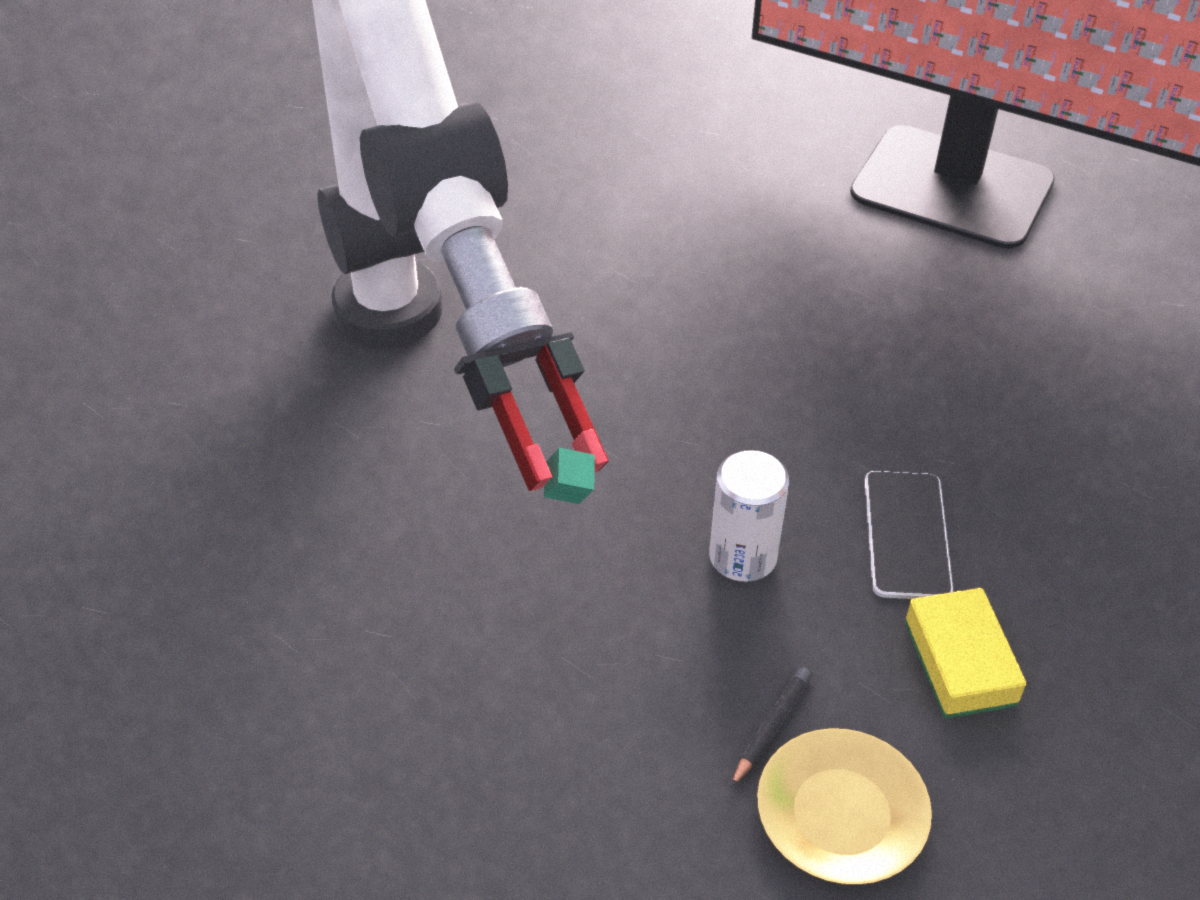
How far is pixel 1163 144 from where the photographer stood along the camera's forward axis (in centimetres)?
167.4

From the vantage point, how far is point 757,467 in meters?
1.37

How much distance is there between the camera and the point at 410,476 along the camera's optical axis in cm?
152.3

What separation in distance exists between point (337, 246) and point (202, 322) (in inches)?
8.30

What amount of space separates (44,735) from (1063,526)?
0.98 metres

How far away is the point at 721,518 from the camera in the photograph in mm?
1384

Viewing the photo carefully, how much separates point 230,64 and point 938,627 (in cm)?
124.3

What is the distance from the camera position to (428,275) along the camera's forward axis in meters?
1.68

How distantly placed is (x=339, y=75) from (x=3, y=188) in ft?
2.10

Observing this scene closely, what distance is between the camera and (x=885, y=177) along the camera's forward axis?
6.055 ft

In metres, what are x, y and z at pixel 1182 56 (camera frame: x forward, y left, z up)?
(1.596, -0.621, 0.420)

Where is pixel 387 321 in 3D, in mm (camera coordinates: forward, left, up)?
(1627, 231, 140)

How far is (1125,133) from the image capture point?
1686 millimetres

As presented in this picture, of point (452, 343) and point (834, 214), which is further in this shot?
point (834, 214)

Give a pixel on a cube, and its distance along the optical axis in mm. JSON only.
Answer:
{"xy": [570, 476], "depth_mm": 1189}

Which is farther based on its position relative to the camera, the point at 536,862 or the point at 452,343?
the point at 452,343

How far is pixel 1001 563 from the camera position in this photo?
4.770ft

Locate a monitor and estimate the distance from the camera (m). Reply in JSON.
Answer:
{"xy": [1008, 67], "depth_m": 1.699}

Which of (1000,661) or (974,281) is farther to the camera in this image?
(974,281)
